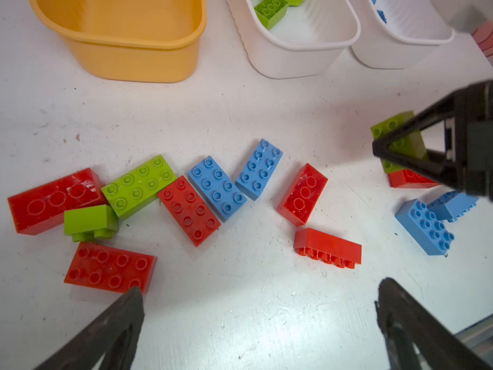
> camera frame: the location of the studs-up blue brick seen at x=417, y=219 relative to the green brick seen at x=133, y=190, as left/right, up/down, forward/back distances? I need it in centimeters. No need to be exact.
Right by 33cm; down by 4cm; forward by 6cm.
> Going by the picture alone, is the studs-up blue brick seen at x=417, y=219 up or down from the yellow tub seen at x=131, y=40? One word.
Down.
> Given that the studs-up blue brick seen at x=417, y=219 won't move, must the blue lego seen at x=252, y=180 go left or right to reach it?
Right.
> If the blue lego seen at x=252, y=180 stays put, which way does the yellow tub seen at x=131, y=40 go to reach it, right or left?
Right.
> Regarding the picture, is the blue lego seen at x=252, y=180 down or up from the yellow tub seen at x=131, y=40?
Down.
